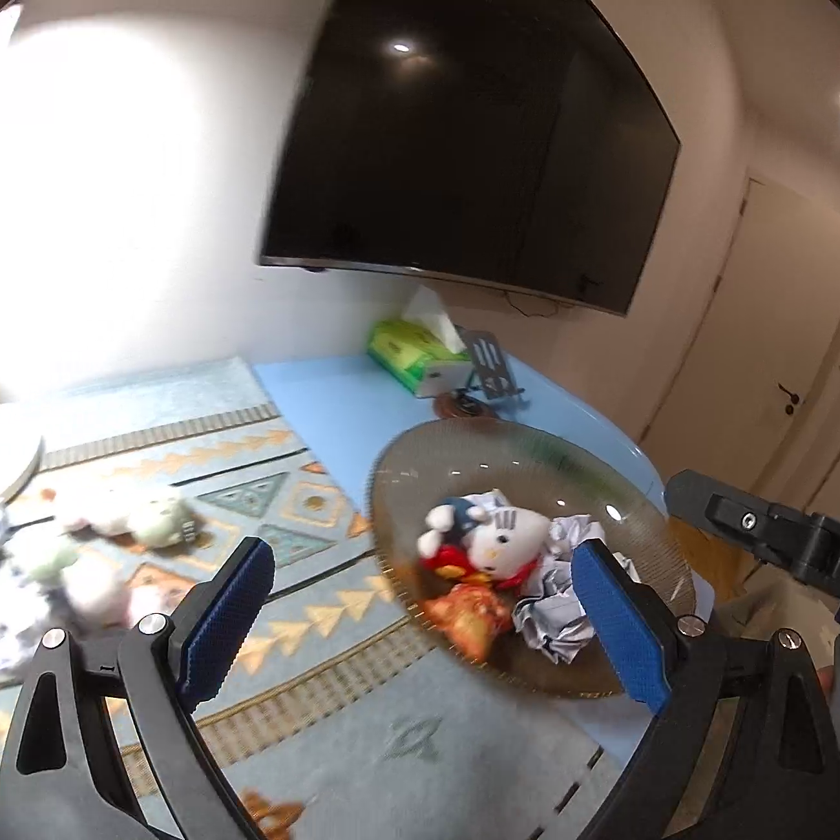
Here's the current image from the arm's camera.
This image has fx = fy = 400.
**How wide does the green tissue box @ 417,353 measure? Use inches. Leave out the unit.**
3.3

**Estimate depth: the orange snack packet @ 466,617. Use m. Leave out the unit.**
0.220

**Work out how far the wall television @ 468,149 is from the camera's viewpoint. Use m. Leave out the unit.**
0.375

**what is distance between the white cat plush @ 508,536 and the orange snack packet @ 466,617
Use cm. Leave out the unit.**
6.5

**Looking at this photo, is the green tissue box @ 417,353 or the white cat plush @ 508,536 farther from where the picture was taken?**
green tissue box

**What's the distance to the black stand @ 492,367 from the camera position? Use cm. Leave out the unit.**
49.2

